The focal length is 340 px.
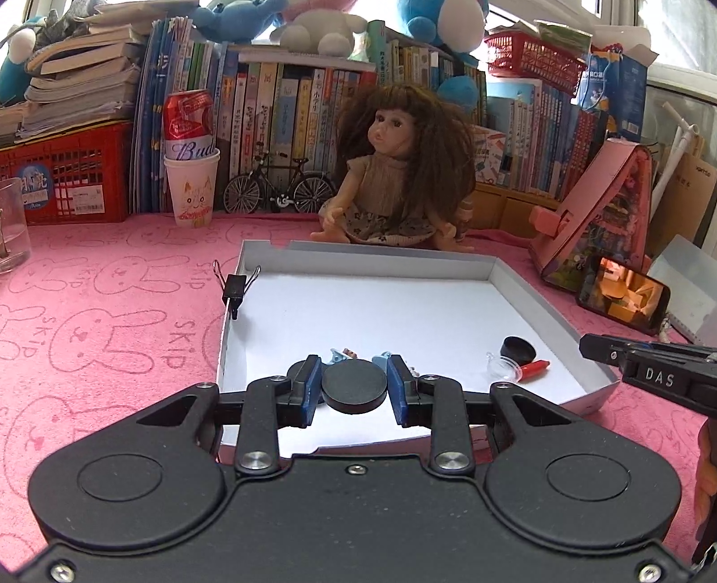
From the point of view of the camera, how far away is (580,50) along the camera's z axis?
0.40 meters

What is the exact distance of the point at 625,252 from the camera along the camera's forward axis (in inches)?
15.06

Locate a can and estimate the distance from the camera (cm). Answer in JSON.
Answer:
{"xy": [188, 121], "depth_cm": 33.3}

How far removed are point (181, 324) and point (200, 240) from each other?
0.559ft

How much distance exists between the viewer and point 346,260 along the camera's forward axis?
0.35 meters

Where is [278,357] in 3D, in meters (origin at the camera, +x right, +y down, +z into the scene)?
(-0.056, 0.054, 0.233)

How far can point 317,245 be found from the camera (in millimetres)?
338

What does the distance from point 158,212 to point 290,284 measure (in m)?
0.28

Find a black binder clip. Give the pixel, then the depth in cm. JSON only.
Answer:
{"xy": [234, 287], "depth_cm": 23.9}

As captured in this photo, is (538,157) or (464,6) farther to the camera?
(538,157)

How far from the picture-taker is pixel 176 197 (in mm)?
383

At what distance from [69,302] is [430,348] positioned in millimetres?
337

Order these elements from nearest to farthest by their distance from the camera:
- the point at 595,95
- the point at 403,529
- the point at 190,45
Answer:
the point at 403,529 → the point at 190,45 → the point at 595,95

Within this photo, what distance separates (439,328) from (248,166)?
1.202 feet

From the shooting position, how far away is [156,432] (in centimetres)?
6.1

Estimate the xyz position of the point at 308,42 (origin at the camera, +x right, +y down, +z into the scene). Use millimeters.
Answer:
(-74, -374, 421)

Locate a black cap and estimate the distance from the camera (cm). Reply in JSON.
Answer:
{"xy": [518, 349], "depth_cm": 27.3}

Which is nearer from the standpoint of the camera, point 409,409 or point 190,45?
point 409,409

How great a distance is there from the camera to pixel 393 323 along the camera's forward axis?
29.5 cm

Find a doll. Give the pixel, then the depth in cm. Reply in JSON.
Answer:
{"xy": [398, 175], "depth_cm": 42.2}

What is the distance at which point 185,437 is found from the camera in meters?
0.06

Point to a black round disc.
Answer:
[353,388]

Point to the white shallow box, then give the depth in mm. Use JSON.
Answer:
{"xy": [403, 309], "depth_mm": 317}
